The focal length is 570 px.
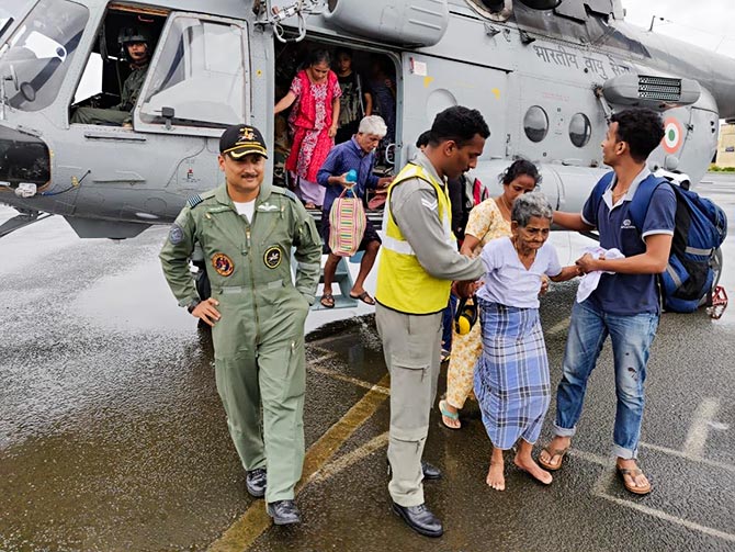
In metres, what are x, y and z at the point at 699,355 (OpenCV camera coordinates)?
(2.82, 0.67, 4.86)

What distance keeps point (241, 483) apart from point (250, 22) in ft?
11.3

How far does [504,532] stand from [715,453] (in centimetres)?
155

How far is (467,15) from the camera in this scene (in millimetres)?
5812

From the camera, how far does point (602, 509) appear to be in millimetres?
2689

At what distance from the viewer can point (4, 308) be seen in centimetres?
593

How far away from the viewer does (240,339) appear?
8.34ft

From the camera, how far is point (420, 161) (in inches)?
97.7

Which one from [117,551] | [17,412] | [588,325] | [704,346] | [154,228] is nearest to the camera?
[117,551]

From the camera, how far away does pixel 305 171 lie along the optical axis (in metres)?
5.26

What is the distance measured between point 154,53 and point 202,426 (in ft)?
8.91

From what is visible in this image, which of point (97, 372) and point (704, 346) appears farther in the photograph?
point (704, 346)

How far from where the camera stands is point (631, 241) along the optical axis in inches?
108

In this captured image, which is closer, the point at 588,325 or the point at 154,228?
the point at 588,325

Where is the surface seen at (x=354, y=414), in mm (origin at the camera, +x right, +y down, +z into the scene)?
(-80, 882, 3648)

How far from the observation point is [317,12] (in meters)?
4.70

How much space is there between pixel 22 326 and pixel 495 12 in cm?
568

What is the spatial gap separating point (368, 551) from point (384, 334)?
0.90 metres

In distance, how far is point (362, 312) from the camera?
19.6ft

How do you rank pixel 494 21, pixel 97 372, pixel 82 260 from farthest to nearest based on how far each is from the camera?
1. pixel 82 260
2. pixel 494 21
3. pixel 97 372

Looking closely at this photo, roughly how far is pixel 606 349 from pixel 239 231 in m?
3.69

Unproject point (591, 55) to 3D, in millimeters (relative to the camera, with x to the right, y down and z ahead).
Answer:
(2787, -2739, 7105)

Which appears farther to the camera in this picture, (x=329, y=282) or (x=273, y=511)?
(x=329, y=282)
